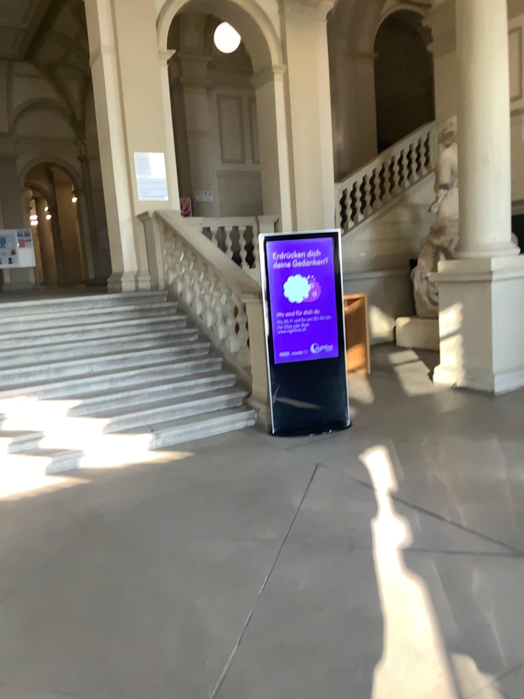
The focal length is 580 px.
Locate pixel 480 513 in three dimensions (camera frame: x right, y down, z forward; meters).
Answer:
(1.29, 1.01, 3.39)

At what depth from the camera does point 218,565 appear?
9.79ft

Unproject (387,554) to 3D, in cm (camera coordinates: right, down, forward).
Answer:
(66, 110, 300)

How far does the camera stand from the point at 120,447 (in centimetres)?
498

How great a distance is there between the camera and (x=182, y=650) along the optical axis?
92.8 inches

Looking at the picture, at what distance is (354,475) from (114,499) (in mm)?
1686

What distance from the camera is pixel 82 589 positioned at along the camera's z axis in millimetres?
2836

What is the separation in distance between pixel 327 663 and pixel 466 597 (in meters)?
0.75

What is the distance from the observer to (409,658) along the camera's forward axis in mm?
2211

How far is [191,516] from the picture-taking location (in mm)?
3609

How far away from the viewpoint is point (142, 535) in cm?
339

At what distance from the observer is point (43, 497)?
4.11m

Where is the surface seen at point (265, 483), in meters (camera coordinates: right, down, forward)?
(0.03, 1.00, 4.08)

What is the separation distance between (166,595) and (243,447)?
2265mm

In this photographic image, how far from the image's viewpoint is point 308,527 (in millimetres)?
3357

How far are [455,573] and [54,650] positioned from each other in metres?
1.84
